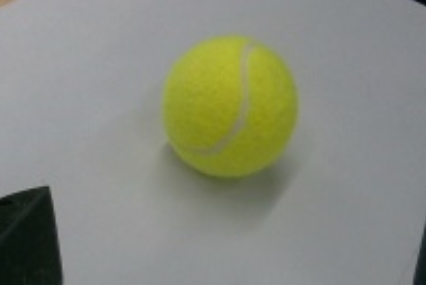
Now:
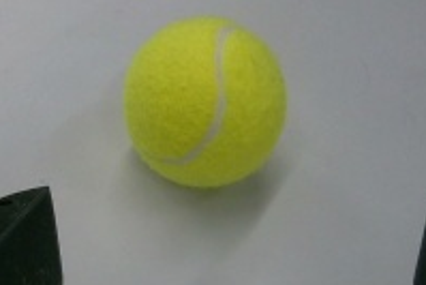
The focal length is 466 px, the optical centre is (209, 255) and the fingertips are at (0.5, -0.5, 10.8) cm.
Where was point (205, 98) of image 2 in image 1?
[232, 99]
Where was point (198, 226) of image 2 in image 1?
[218, 213]
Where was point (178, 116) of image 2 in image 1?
[210, 113]
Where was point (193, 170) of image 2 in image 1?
[219, 160]
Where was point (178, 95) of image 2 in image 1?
[211, 96]
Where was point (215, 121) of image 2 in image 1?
[239, 117]
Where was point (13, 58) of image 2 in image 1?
[63, 71]
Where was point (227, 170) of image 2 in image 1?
[248, 161]
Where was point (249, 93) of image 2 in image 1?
[268, 96]
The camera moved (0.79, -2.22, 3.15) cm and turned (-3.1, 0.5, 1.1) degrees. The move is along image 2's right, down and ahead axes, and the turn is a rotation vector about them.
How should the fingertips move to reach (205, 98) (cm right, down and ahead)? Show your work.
Same point in image 1: (232, 99)
Lens distortion: small
Corrected for the turn = (232, 99) rotated by (3.1, -0.5, -1.1) degrees = (225, 70)
Disparity in y = 70 − 98 = -28 px
Pixels from centre = 70 − 255 = -185 px
Depth = (focal length × move down − pixels from centre × move ahead) ÷ disparity = (466 × (-2.22) − (-185) × 3.15) ÷ (-28) = (-1034.52 − (-582.75)) ÷ (-28) = -451.77 ÷ (-28) = 16.1 cm
Right of the camera = (x − centre x) × depth ÷ focal length = (205 − 209) × 16.1 ÷ 466 = -0.1 cm
Down from the camera = (y − centre y) × depth ÷ focal length = (98 − 255) × 16.1 ÷ 466 = -5.4 cm
Offset = (right, down, depth) − fingertips = (-0.1, -5.4, 16.1) − (0.5, -0.5, 10.8) = (-0.6, -4.9, 5.3) cm
Would the fingertips close on that exact spot? no
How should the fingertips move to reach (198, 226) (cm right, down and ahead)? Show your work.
Same point in image 1: (218, 213)
Lens distortion: small
Corrected for the turn = (218, 213) rotated by (3.1, -0.5, -1.1) degrees = (213, 187)
Disparity in y = 187 − 226 = -39 px
Pixels from centre = 187 − 255 = -68 px
Depth = (focal length × move down − pixels from centre × move ahead) ÷ disparity = (466 × (-2.22) − (-68) × 3.15) ÷ (-39) = (-1034.52 − (-214.2)) ÷ (-39) = -820.32 ÷ (-39) = 21.0 cm
Right of the camera = (x − centre x) × depth ÷ focal length = (198 − 209) × 21.0 ÷ 466 = -0.5 cm
Down from the camera = (y − centre y) × depth ÷ focal length = (226 − 255) × 21.0 ÷ 466 = -1.3 cm
Offset = (right, down, depth) − fingertips = (-0.5, -1.3, 21.0) − (0.5, -0.5, 10.8) = (-1.0, -0.8, 10.2) cm
Would the fingertips close on that exact spot? no
